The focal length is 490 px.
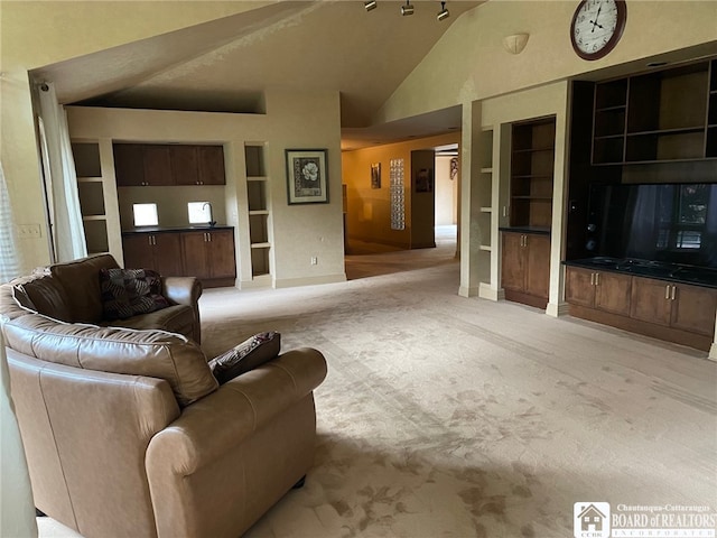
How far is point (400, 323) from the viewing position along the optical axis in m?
5.21

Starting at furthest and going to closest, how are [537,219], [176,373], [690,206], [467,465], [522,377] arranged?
[537,219]
[690,206]
[522,377]
[467,465]
[176,373]

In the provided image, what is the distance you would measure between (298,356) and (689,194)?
4.00 meters

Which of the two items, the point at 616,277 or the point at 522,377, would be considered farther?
the point at 616,277

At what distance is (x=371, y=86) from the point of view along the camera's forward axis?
23.8 ft

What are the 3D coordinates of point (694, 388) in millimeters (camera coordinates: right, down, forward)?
(2334, 830, 3436)

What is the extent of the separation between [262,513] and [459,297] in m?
4.61

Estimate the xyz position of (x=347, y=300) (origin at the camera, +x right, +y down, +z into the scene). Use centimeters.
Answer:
(-14, 41, 629)

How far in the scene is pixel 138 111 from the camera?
636cm

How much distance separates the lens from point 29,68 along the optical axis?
3830 millimetres

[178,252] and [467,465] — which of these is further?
[178,252]

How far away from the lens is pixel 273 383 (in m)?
2.07

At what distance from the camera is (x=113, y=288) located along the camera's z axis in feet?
12.7

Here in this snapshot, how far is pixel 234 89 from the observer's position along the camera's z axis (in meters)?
6.74

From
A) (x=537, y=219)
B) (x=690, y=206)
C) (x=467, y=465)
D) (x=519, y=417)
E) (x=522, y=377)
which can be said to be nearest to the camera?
(x=467, y=465)

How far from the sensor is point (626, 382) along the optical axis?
11.6 feet

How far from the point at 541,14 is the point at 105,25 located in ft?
12.9

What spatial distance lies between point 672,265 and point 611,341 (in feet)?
3.21

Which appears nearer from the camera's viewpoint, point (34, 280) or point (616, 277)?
point (34, 280)

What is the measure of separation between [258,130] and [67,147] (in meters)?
2.47

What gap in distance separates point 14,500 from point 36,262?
330 cm

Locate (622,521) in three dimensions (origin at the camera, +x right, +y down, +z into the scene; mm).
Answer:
(1157, 1108, 2166)

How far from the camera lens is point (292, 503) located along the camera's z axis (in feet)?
7.53
